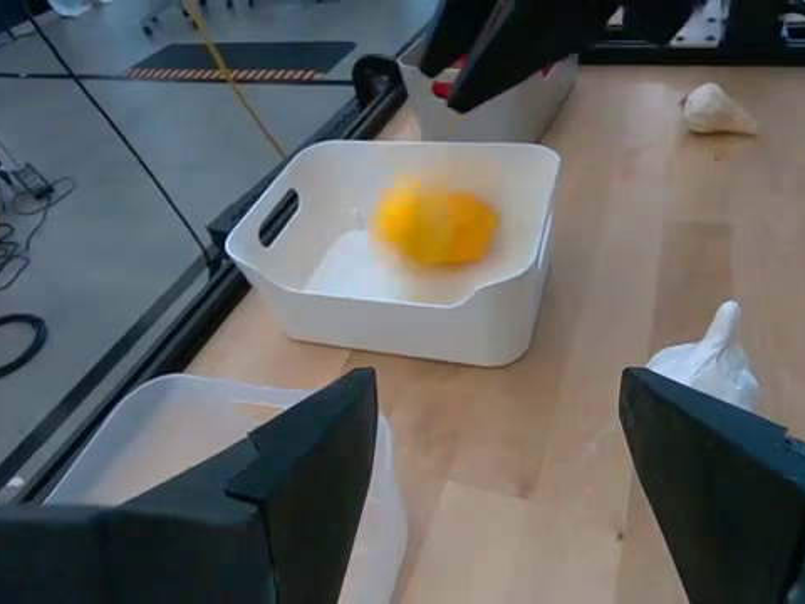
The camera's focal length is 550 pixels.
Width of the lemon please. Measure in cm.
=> Probably around 5.7 cm.
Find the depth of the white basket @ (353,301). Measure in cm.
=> It's roughly 32.1 cm from the lens.
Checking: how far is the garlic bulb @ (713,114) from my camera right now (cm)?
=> About 47.3 cm.
